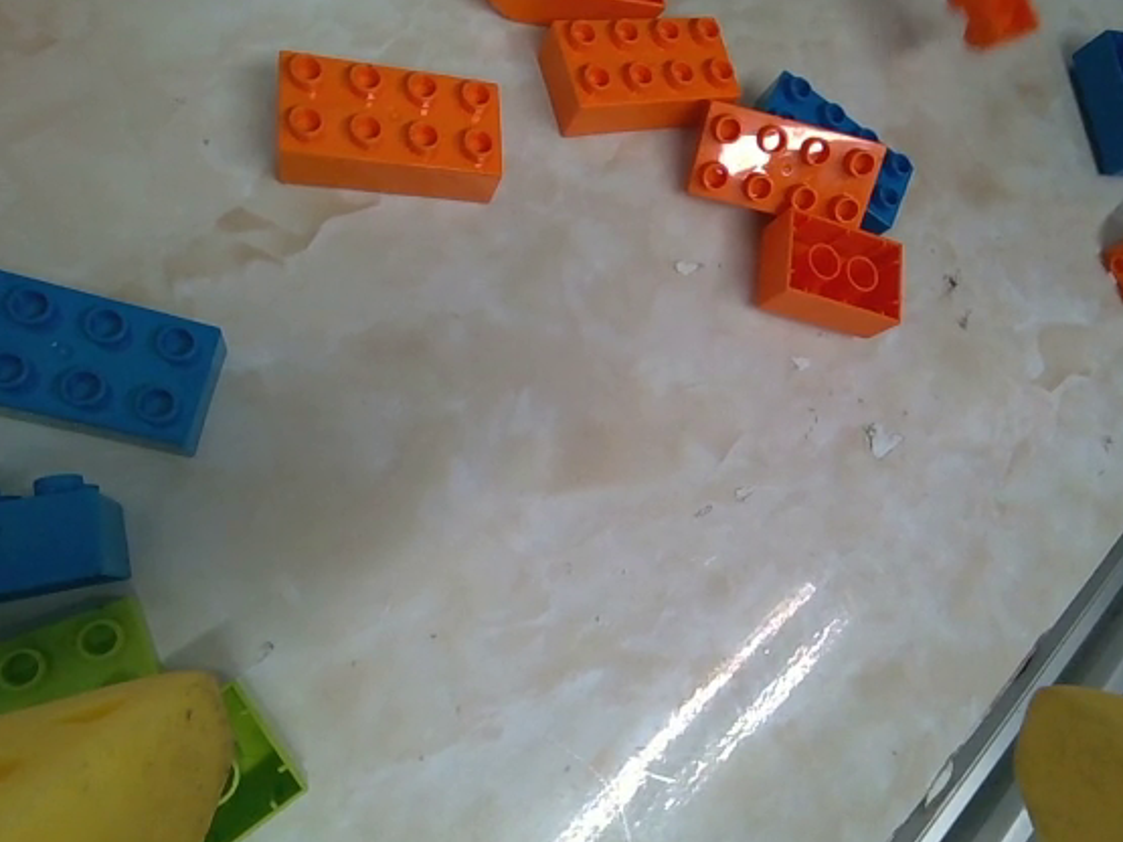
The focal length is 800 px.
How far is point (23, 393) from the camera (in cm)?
18.3
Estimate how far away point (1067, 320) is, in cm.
34.6
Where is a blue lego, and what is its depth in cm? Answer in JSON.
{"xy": [1119, 83], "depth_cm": 35.8}
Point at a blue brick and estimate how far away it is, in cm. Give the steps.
Position in the image: (79, 361)
Opposite edges: (74, 425), (107, 300)
Size in the image = √((107 - 74)² + (425 - 300)²) = 129 px
Actual size ≈ 3.1 cm
Distance = focal length × actual size / size in the image = 800 × 3.1 / 129 = 19.2 cm
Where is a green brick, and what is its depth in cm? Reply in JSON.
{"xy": [102, 646], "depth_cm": 18.8}
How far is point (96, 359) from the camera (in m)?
0.191
